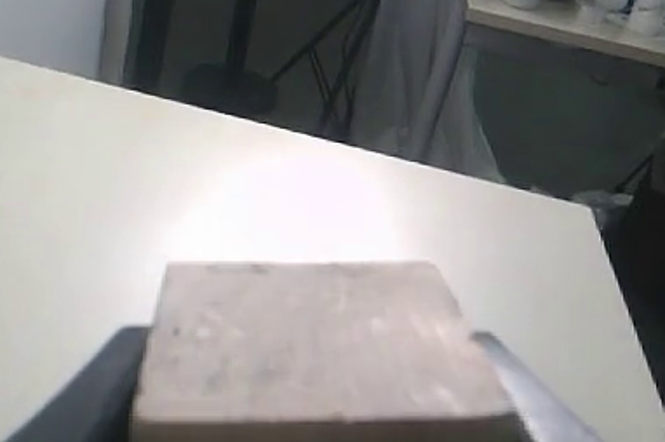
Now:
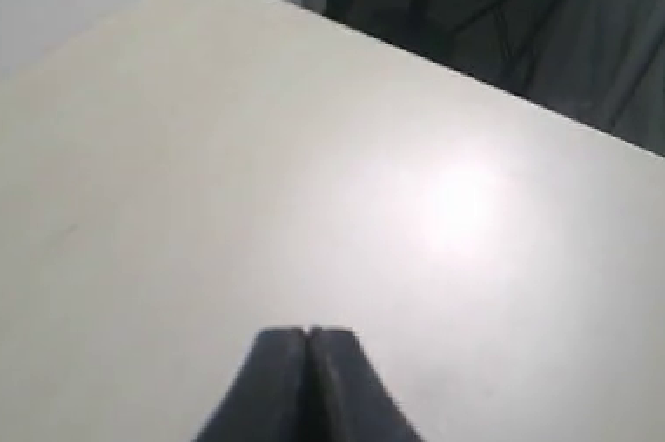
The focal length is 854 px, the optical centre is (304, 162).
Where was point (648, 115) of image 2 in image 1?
[461, 132]
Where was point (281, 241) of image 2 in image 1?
[41, 327]
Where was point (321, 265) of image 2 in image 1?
[88, 345]
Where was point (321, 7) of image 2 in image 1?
[115, 72]
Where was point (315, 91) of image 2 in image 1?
[85, 159]
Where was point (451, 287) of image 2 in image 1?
hidden
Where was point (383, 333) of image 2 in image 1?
hidden
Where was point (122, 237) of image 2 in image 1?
out of view
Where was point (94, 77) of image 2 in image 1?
out of view
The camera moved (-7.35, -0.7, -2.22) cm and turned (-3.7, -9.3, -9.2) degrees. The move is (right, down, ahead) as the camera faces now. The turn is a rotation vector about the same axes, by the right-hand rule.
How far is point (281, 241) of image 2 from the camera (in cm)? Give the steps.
Match in image 1: (41, 327)
Lens distortion: small
Corrected for the turn = (41, 327) rotated by (3.7, 9.3, 9.2) degrees = (171, 234)
Disparity in x = 171 - 281 = -110 px
Pixels from centre = 171 - 304 = -133 px
Depth = (focal length × move right - pixels from centre × move ahead) / disparity = (854 × (-7.35) - (-133) × (-2.22)) / (-110) = (-6276.9 - 295.26) / (-110) = -6572.16 / (-110) = 59.7 cm
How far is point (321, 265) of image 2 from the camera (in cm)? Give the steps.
Match in image 1: (88, 345)
Lens distortion: small
Corrected for the turn = (88, 345) rotated by (3.7, 9.3, 9.2) degrees = (211, 259)
Disparity in x = 211 - 321 = -110 px
Pixels from centre = 211 - 304 = -93 px
Depth = (focal length × move right - pixels from centre × move ahead) / disparity = (854 × (-7.35) - (-93) × (-2.22)) / (-110) = (-6276.9 - 206.46) / (-110) = -6483.36 / (-110) = 58.9 cm
